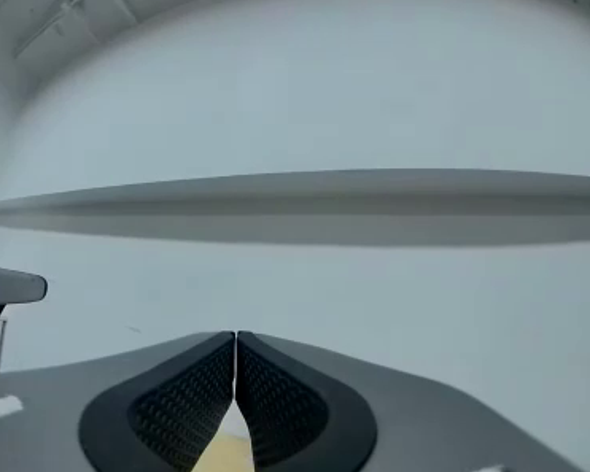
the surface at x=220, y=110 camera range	28.3 inches.
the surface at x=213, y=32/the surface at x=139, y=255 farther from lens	The surface at x=213, y=32.
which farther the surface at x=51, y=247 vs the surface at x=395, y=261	The surface at x=51, y=247.
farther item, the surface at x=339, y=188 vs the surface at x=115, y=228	The surface at x=115, y=228.
